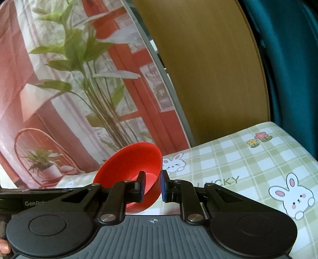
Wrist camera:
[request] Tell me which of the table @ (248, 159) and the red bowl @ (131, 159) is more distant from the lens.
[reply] That would be the table.
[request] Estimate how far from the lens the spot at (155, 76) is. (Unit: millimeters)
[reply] Roughly 388 mm from the viewpoint.
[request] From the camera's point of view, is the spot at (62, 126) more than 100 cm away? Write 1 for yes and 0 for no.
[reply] 0
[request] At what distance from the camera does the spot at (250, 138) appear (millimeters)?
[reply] 351 mm from the camera.
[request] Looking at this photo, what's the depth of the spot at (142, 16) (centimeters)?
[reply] The depth is 31.3 cm.
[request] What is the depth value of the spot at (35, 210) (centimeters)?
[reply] 4.9 cm from the camera.
